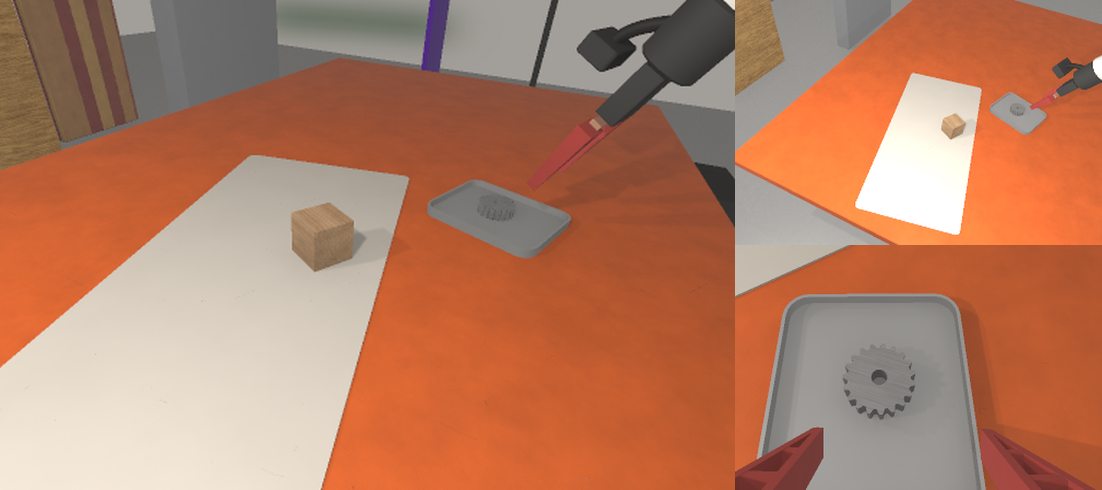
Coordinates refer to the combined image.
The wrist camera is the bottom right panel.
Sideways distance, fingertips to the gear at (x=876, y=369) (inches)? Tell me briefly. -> 0.7 inches to the left, more or less.
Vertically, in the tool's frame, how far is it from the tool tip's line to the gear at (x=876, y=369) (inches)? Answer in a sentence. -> Move 0.9 inches up.
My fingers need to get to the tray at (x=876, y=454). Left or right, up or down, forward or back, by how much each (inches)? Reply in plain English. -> Estimate: 0.7 inches to the left, 1.3 inches down and 2.4 inches forward.
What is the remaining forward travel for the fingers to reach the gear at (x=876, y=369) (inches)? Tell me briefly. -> Roughly 2.9 inches ahead of the tips.
